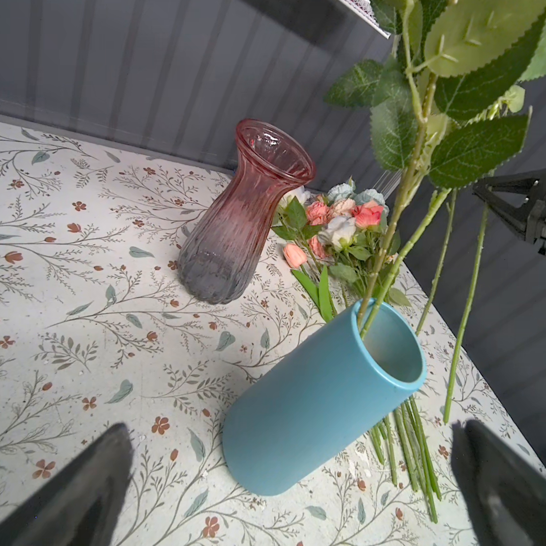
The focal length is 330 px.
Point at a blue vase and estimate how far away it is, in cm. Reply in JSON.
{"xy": [338, 382], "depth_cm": 23.7}
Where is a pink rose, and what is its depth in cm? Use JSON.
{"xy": [295, 257], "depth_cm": 58.6}
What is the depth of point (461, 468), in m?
0.090
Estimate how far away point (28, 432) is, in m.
0.275
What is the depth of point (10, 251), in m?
0.362
